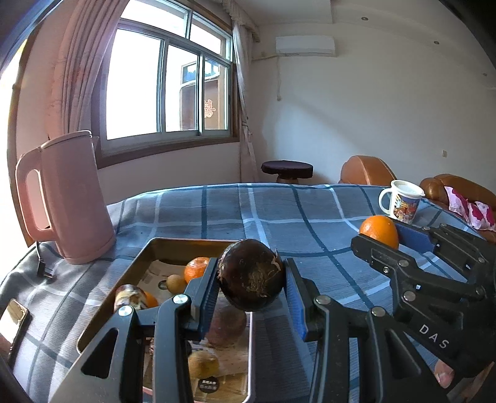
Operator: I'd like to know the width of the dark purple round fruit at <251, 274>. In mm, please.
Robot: 40 millimetres
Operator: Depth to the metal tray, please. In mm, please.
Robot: 248 millimetres
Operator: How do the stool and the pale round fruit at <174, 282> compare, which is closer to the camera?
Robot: the pale round fruit
